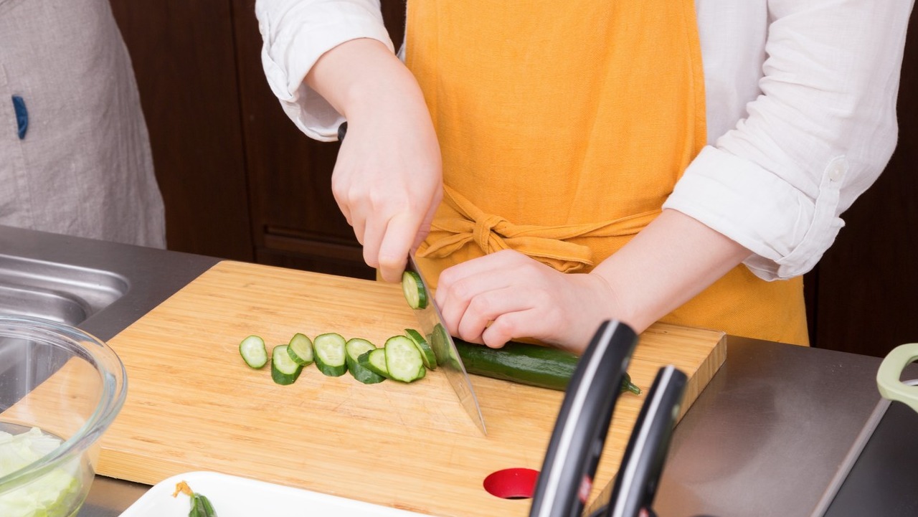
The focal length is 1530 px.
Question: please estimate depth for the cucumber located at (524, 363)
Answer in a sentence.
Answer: Looking through the camera, the cucumber located at (524, 363) is about 112.3 cm away.

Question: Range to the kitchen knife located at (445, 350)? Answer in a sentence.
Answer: The kitchen knife located at (445, 350) appears at a camera distance of 112.7 cm.

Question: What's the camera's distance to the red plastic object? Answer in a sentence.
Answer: In camera coordinates, the red plastic object has a depth of 103.8 cm.

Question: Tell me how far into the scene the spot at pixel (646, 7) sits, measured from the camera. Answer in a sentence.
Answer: Measured from the camera, the spot at pixel (646, 7) is 118.3 cm away.

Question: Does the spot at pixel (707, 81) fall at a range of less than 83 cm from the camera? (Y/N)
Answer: N.

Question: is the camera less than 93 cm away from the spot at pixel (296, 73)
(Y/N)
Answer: N.

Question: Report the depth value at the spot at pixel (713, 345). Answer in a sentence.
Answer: Looking through the camera, the spot at pixel (713, 345) is about 116.3 cm away.

